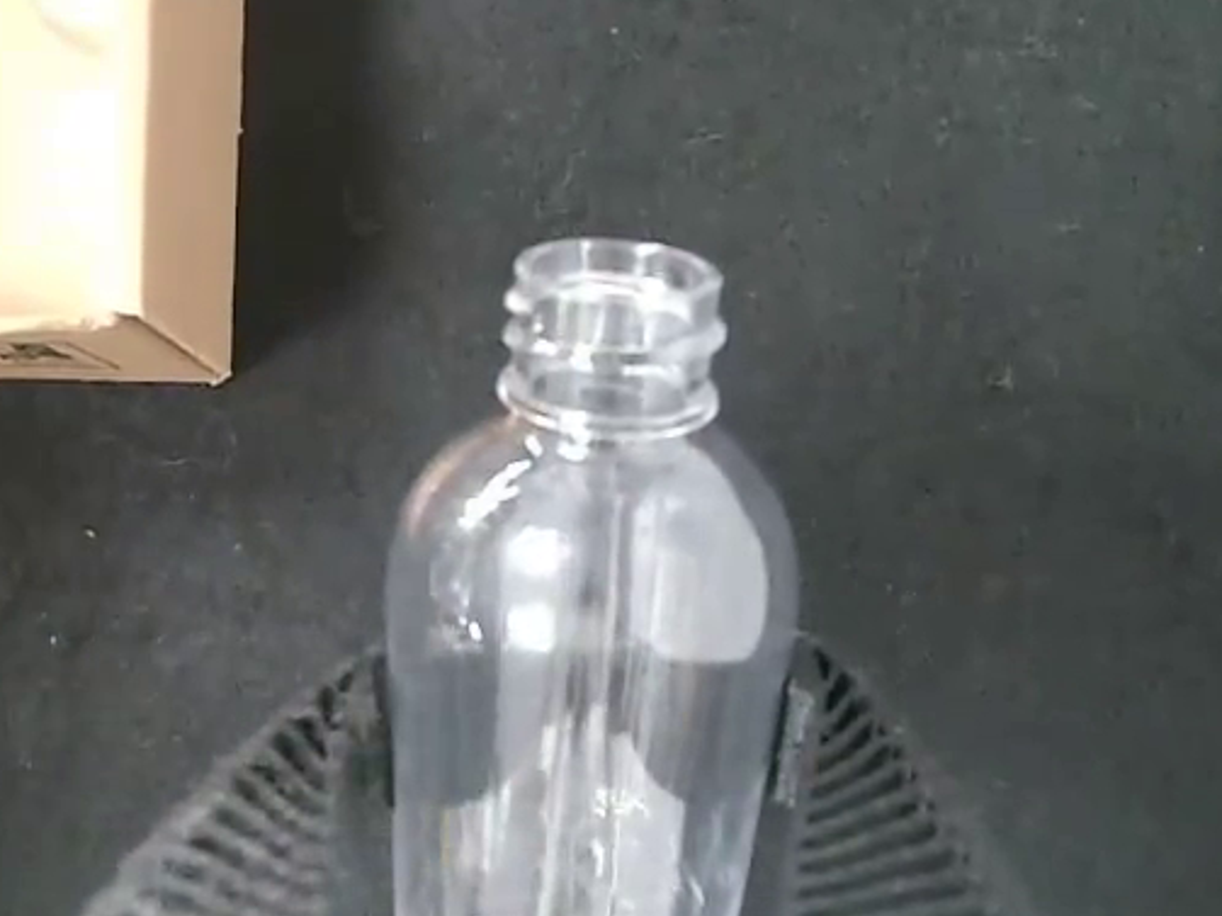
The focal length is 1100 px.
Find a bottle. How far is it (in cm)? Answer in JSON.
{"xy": [593, 579], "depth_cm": 11.6}
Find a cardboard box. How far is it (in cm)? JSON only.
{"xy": [27, 132], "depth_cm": 22.2}
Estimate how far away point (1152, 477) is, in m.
0.219
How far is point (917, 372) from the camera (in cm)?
22.0
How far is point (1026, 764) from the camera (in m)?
0.216
